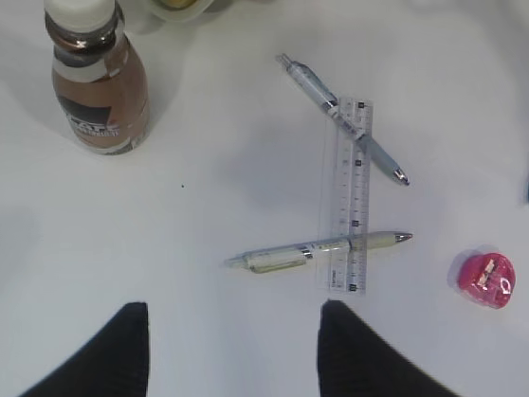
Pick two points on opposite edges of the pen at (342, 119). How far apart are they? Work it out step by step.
Physical size ≈ 14.7 cm
Edges: (283, 54), (402, 184)
Size in the image = √((402 − 283)² + (184 − 54)²) = 176 px
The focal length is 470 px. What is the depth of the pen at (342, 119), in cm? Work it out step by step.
Depth = focal length × physical size / size in the image = 470 × 14.7 / 176 = 39.3 cm
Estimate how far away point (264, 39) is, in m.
0.40
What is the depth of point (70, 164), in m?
0.35
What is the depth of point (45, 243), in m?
0.34
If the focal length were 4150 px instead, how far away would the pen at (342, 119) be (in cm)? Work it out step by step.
Depth = focal length × physical size / size in the image = 4150 × 14.7 / 176 = 346.6 cm
